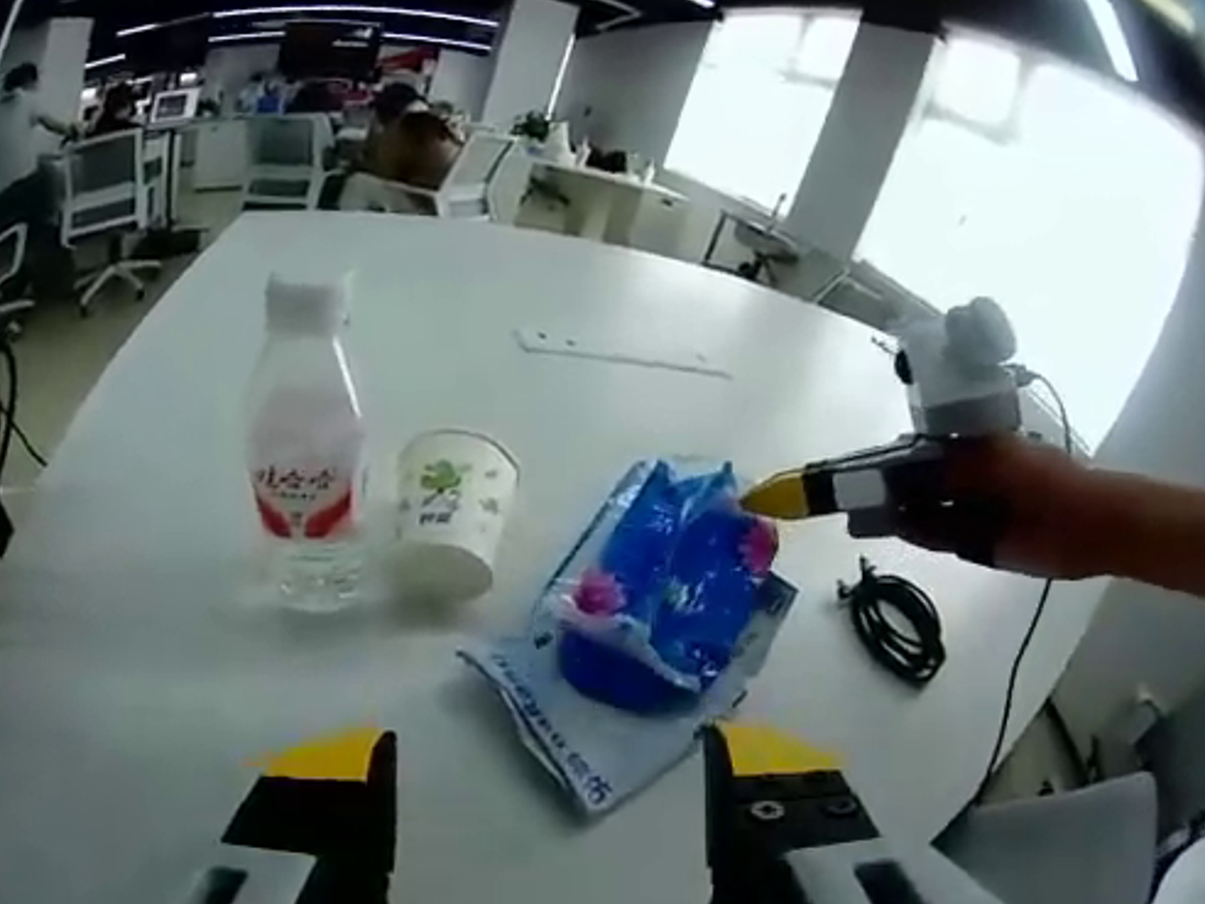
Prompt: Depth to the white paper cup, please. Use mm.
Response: 271mm

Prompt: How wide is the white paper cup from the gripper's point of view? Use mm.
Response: 57mm

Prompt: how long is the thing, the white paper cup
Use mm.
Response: 94mm

